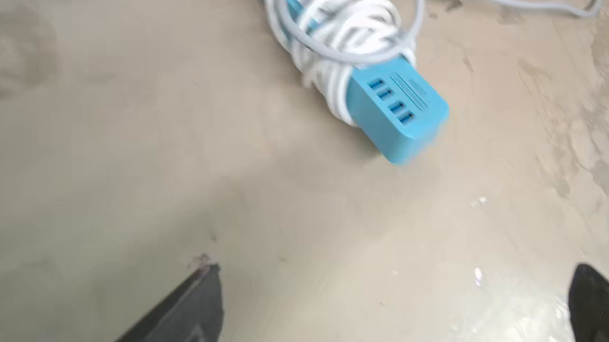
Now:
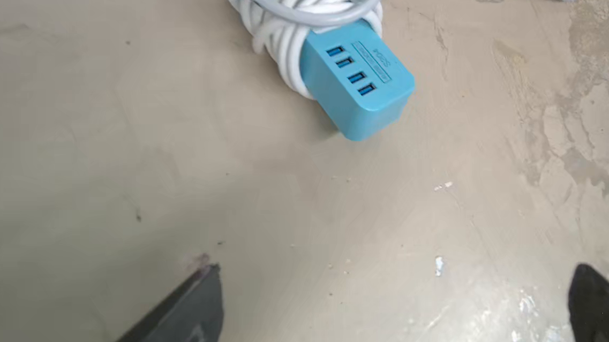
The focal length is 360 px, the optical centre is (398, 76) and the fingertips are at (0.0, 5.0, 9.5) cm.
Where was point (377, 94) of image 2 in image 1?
[416, 121]
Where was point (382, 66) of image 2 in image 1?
[419, 95]
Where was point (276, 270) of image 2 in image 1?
[332, 283]
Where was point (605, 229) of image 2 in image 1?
out of view
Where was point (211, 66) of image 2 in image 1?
[265, 99]
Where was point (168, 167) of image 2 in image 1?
[234, 191]
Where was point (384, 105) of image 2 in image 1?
[422, 131]
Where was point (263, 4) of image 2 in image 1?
[313, 47]
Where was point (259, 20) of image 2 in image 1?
[308, 60]
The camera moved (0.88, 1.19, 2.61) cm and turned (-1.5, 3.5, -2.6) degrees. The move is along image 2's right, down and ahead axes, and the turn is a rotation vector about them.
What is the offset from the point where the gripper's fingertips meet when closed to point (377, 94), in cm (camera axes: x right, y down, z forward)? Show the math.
In image 1: (416, 121)
Lens distortion: small, but non-square pixels can throw off triangulation
Depth by eye ~ 21.3 cm
Right of the camera = (x - centre x) * depth / focal length = (377 - 398) * 21.3 / 360 = -1.2 cm
Down from the camera = (y - centre y) * depth / focal length = (94 - 76) * 21.3 / 360 = 1.1 cm
From the fingertips = (right, down, depth) - fingertips = (-1.2, 1.1, 21.3) - (0.0, 5.0, 9.5) = (-1.2, -3.9, 11.8) cm
Would the fingertips close on that exact spot? no
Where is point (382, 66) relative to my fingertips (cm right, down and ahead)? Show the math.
In image 1: (419, 95)
Lens distortion: small, but non-square pixels can throw off triangulation
Depth by eye ~ 22.5 cm
Right of the camera = (x - centre x) * depth / focal length = (382 - 398) * 22.5 / 360 = -1.0 cm
Down from the camera = (y - centre y) * depth / focal length = (66 - 76) * 22.5 / 360 = -0.6 cm
From the fingertips = (right, down, depth) - fingertips = (-1.0, -0.6, 22.5) - (0.0, 5.0, 9.5) = (-1.0, -5.6, 13.0) cm
Would the fingertips close on that exact spot? no
